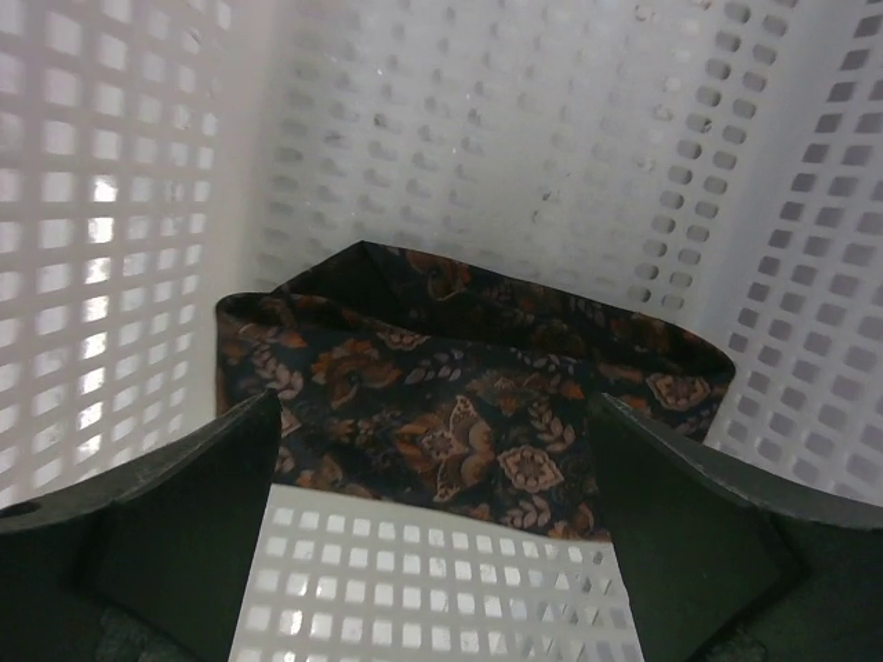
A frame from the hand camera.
<question>Depth reading at the fabric at pixel (433, 378) in inches?</question>
<answer>6.7 inches</answer>
<question>If I'm looking through this camera, how far away is the white basket at pixel (669, 159) in inches?</question>
<answer>8.0 inches</answer>
<question>For alignment with the white basket at pixel (669, 159), would you move the gripper left or right?</question>
<answer>right</answer>
